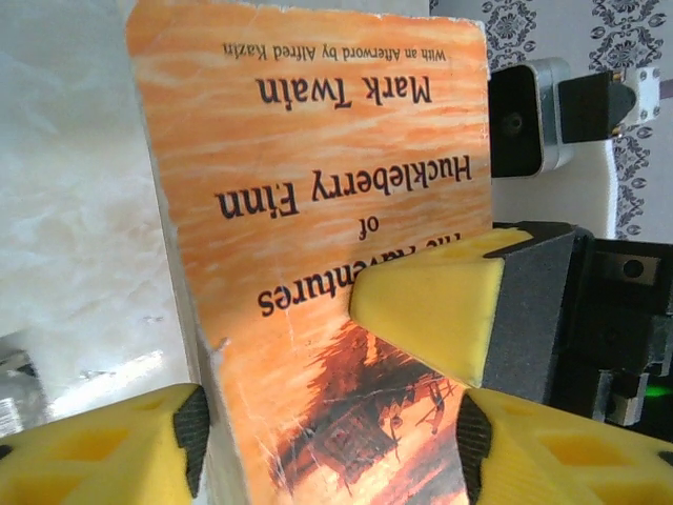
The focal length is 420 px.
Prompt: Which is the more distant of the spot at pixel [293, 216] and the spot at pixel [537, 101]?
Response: The spot at pixel [537, 101]

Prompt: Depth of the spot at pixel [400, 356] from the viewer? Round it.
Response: 12 cm

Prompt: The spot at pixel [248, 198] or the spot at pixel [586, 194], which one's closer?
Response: The spot at pixel [248, 198]

